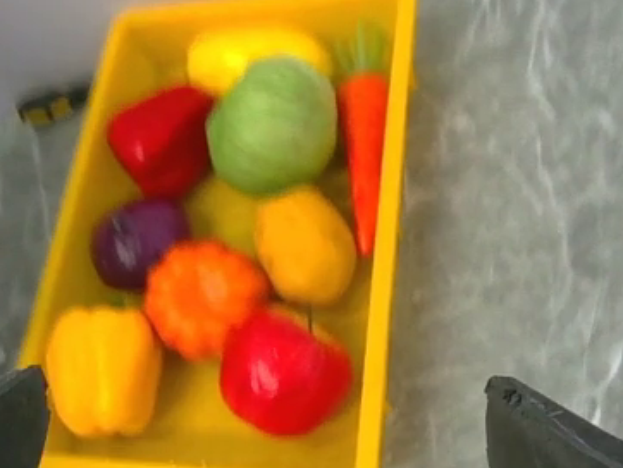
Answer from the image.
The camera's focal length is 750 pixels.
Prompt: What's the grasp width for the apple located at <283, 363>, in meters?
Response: 0.078 meters

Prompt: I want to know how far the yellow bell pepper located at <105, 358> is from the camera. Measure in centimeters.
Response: 47.9 centimeters

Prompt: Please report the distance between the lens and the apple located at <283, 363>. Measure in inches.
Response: 17.0 inches

